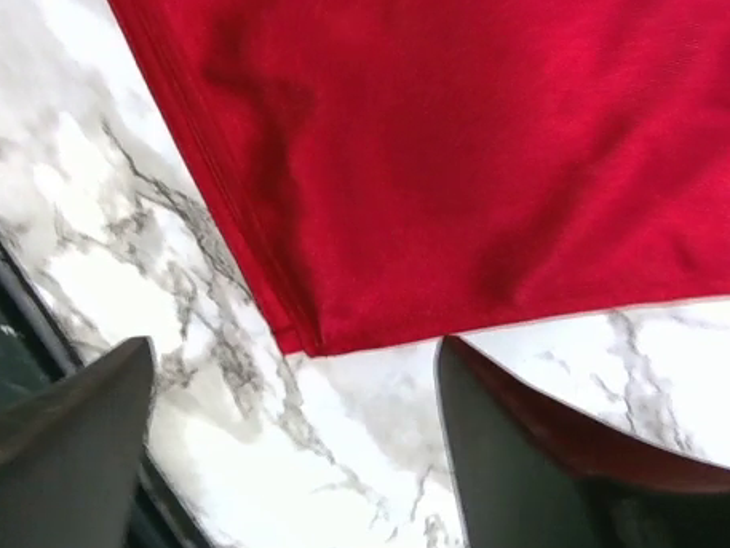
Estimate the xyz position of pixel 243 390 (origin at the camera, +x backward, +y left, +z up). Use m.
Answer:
(-0.241, 0.047, -0.045)

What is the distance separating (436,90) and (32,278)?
0.158 meters

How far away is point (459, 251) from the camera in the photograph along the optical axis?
0.191 m

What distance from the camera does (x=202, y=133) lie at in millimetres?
178

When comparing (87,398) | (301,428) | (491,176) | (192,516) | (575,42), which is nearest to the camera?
(87,398)

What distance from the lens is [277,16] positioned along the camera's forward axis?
157 mm

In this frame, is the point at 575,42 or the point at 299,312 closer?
the point at 575,42

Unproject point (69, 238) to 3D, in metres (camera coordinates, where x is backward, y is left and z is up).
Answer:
(-0.208, 0.101, 0.012)

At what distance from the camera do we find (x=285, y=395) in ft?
0.789

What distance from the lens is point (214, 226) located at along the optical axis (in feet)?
0.652

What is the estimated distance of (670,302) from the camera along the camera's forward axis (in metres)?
0.199

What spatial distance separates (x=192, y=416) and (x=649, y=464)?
0.208m

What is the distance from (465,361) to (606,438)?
0.041 m

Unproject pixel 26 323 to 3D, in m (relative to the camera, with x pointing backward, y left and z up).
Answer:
(-0.235, 0.132, -0.019)

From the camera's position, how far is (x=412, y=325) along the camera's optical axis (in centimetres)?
20.9

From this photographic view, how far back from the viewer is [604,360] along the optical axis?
8.43 inches

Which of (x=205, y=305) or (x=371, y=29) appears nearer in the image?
(x=371, y=29)

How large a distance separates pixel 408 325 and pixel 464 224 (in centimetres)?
4.2

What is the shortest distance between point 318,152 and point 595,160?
0.075 m

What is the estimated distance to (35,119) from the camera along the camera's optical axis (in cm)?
18.3

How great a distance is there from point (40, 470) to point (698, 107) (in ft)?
0.539

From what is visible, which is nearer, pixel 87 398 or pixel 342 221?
pixel 87 398

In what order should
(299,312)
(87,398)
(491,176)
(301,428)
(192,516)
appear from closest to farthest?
(87,398), (491,176), (299,312), (301,428), (192,516)
